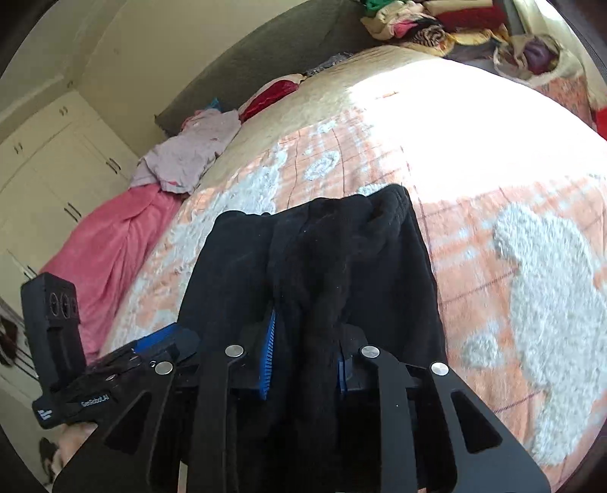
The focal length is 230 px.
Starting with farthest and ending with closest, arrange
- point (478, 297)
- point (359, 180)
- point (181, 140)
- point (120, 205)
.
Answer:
point (181, 140), point (120, 205), point (359, 180), point (478, 297)

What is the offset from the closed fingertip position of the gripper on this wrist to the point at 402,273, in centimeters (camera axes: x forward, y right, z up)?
(1.0, 6.3, 2.1)

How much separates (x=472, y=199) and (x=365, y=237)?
112 millimetres

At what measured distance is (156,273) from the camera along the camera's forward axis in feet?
1.627

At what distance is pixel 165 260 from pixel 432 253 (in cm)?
55.6

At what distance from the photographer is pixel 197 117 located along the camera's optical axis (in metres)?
1.374

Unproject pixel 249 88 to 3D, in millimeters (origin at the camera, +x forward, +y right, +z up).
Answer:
(1552, -431, 1315)

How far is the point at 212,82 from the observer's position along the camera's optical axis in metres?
1.526

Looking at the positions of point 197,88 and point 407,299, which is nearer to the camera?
point 407,299

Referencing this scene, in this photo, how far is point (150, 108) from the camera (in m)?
1.777

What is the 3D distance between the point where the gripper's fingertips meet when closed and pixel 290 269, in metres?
0.030

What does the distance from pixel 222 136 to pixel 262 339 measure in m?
1.311

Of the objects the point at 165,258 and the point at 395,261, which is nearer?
the point at 395,261

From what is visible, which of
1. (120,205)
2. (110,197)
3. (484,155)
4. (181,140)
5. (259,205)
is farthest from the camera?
(110,197)

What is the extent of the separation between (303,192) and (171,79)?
2.406 metres

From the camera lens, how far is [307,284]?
137 mm

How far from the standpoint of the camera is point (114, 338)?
17.56 inches

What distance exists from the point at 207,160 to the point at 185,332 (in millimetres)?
935

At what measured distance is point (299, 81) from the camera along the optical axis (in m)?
1.198

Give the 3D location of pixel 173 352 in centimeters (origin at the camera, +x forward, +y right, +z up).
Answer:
(12.1, -8.1, -6.6)

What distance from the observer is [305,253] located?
5.86 inches

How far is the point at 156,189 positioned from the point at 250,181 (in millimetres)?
558

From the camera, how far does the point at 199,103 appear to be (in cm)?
165.9

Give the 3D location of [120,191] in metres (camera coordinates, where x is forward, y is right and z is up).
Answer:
(2.009, -2.083, 0.661)

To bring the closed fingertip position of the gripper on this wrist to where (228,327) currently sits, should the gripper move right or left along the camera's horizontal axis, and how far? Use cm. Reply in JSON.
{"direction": "left", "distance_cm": 5.4}

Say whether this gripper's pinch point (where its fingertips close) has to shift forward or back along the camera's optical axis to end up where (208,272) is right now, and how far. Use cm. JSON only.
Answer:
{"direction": "forward", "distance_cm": 7.4}

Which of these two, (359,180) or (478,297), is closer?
(478,297)
